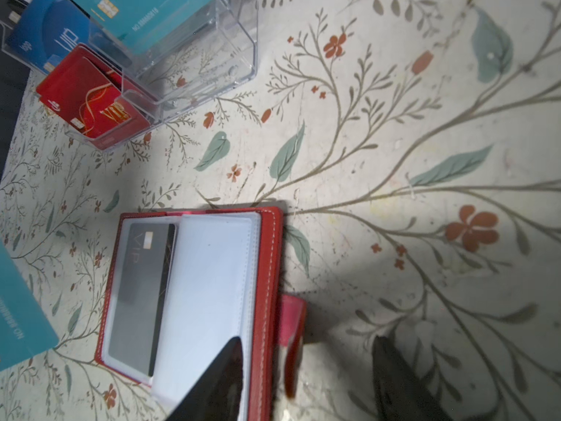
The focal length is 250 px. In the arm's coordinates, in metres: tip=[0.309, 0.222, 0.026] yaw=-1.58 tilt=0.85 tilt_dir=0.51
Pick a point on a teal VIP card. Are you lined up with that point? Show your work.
Teal VIP card: pixel (139, 19)
Where the gripper would land if lowered straight down: (325, 341)
Offset right in the image ≈ -0.108 m
Offset up in the image ≈ 0.179 m
Image right, in the arm's axes = (cos(yaw), sin(yaw)) = (cos(-1.58), sin(-1.58)) = (-0.009, -1.000)
Image up, in the arm's axes = (-sin(yaw), cos(yaw)) = (1.000, -0.009)
Move = offset right * image right + offset up * image up = -0.108 * (-0.009, -1.000) + 0.179 * (1.000, -0.009) = (0.180, 0.106) m
New position = tip + move = (0.309, 0.222) + (0.180, 0.106) = (0.489, 0.328) m
Length of the move = sqrt(0.180^2 + 0.106^2) = 0.209 m
Lined up (within 0.02 m)? 0.209 >= 0.02, so no
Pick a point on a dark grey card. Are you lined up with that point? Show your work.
Dark grey card: pixel (149, 237)
Where the gripper would land if lowered straight down: (325, 341)
Offset right in the image ≈ -0.126 m
Offset up in the image ≈ 0.051 m
Image right, in the arm's axes = (cos(yaw), sin(yaw)) = (cos(-1.58), sin(-1.58)) = (-0.009, -1.000)
Image up, in the arm's axes = (-sin(yaw), cos(yaw)) = (1.000, -0.009)
Move = offset right * image right + offset up * image up = -0.126 * (-0.009, -1.000) + 0.051 * (1.000, -0.009) = (0.052, 0.126) m
New position = tip + move = (0.309, 0.222) + (0.052, 0.126) = (0.361, 0.348) m
Length of the move = sqrt(0.052^2 + 0.126^2) = 0.136 m
Lined up (within 0.02 m)? 0.136 >= 0.02, so no
